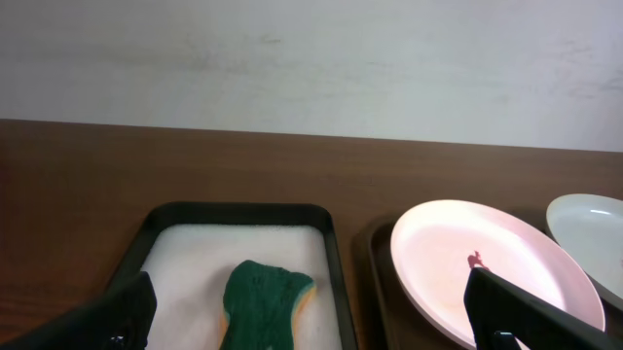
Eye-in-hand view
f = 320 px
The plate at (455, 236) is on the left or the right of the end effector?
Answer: right
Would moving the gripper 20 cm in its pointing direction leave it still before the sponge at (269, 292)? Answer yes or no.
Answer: no
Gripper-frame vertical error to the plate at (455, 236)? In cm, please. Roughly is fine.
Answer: down by 15 cm
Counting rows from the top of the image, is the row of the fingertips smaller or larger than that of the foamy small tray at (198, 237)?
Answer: larger
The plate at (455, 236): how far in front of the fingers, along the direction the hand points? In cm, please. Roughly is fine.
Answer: 22 cm
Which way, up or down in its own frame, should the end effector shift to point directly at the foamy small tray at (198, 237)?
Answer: down
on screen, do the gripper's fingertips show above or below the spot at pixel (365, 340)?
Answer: above
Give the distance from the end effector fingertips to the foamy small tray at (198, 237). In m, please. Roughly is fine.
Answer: 0.27 m
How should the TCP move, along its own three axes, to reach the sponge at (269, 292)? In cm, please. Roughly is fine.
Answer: left by 3 cm, down by 12 cm, forward by 12 cm
